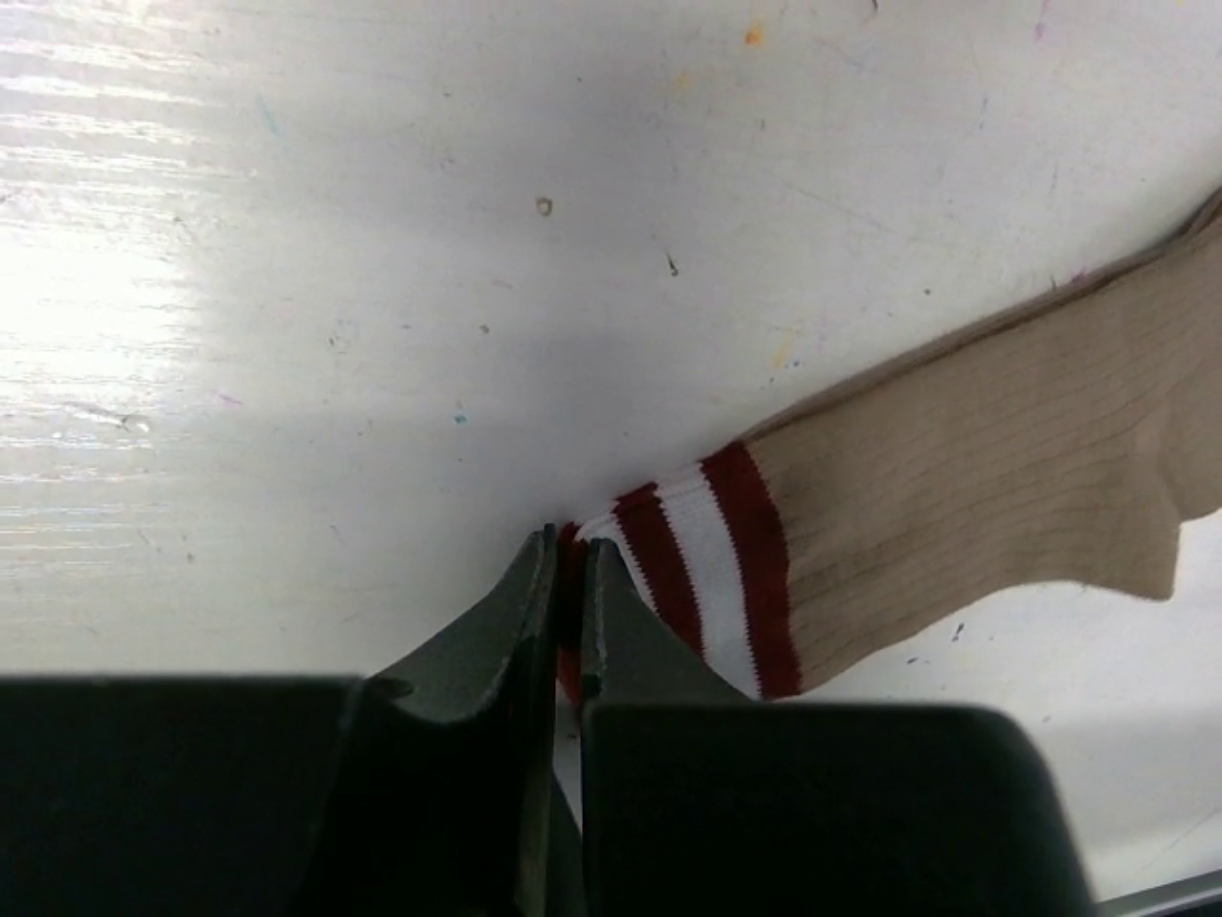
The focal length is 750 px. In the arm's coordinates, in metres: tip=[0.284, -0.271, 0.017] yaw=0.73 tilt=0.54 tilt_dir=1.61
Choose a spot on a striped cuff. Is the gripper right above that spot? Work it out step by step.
Striped cuff: at (697, 533)
Where the gripper would land: (567, 533)
Offset right in the image ≈ 0.029 m
Offset up in the image ≈ -0.006 m
Image right, in the arm's axes = (cos(yaw), sin(yaw)) = (cos(0.73), sin(0.73)) = (0.745, 0.667)
Image up, in the arm's axes = (-sin(yaw), cos(yaw)) = (-0.667, 0.745)
Move = offset right · image right + offset up · image up = 0.029 · (0.745, 0.667) + (-0.006) · (-0.667, 0.745) = (0.026, 0.015) m
Target = tip + move = (0.284, -0.271) + (0.026, 0.015) = (0.310, -0.256) m
Distance to move = √(0.026² + 0.015²) = 0.030 m
Lined up (within 0.02 m)? 0.030 ≥ 0.02, so no
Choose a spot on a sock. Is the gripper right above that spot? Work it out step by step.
Sock: at (1037, 447)
Where the gripper would land: (567, 533)
Offset right in the image ≈ 0.119 m
Offset up in the image ≈ 0.004 m
Image right, in the arm's axes = (cos(yaw), sin(yaw)) = (cos(0.73), sin(0.73)) = (0.745, 0.667)
Image up, in the arm's axes = (-sin(yaw), cos(yaw)) = (-0.667, 0.745)
Move = offset right · image right + offset up · image up = 0.119 · (0.745, 0.667) + 0.004 · (-0.667, 0.745) = (0.086, 0.082) m
Target = tip + move = (0.284, -0.271) + (0.086, 0.082) = (0.370, -0.189) m
Distance to move = √(0.086² + 0.082²) = 0.119 m
Lined up (within 0.02 m)? 0.119 ≥ 0.02, so no
